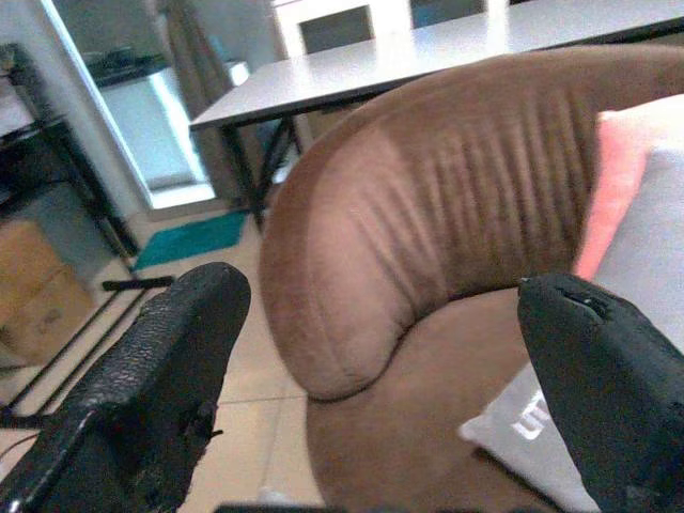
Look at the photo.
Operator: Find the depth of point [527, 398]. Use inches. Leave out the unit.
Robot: 17.1
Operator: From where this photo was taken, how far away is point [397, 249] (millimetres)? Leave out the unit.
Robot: 709
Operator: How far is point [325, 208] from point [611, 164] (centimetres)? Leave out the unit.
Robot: 41.3
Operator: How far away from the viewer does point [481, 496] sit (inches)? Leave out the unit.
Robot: 19.1
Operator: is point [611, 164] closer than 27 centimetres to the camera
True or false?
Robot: false
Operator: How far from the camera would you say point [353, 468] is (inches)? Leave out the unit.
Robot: 22.9
